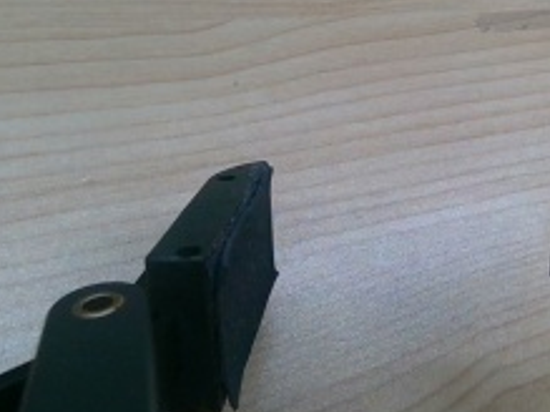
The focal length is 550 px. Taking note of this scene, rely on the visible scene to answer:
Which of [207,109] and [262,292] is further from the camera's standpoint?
[207,109]

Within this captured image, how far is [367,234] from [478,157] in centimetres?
4.3

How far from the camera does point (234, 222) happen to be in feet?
0.260

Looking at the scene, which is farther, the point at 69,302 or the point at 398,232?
the point at 398,232

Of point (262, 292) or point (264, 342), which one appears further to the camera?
point (264, 342)

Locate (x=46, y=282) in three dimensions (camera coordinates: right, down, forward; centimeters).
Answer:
(-4.5, 1.5, 11.9)

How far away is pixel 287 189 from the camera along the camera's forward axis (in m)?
0.135

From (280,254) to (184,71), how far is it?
6.1 cm

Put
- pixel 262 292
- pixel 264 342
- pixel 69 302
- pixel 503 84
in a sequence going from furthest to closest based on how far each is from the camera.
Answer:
1. pixel 503 84
2. pixel 264 342
3. pixel 262 292
4. pixel 69 302

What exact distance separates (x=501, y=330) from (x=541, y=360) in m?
0.011

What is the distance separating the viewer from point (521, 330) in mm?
119

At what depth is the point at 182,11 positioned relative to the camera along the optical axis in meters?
0.166

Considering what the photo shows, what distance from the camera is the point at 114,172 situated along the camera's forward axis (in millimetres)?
134

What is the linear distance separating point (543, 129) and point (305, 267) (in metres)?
0.088

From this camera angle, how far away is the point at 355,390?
0.363 ft

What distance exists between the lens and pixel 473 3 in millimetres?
184

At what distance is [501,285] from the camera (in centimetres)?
12.5

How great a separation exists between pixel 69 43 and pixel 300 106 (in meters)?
0.064

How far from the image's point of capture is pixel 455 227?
0.436ft

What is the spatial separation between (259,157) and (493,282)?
6.5cm

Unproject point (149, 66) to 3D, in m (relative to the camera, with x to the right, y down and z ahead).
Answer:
(-0.033, -0.038, 0.152)

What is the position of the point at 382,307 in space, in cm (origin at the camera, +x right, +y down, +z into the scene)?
(2.4, 2.3, 12.0)

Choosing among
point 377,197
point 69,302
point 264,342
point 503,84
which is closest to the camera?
point 69,302
